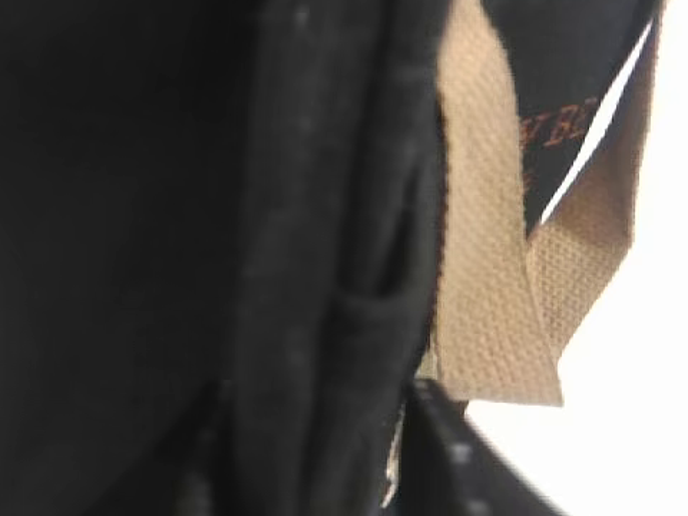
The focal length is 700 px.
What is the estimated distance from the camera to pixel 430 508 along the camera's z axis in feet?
0.270

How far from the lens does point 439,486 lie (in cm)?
8.5

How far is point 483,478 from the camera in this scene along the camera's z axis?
8.8 cm

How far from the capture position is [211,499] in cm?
8.1
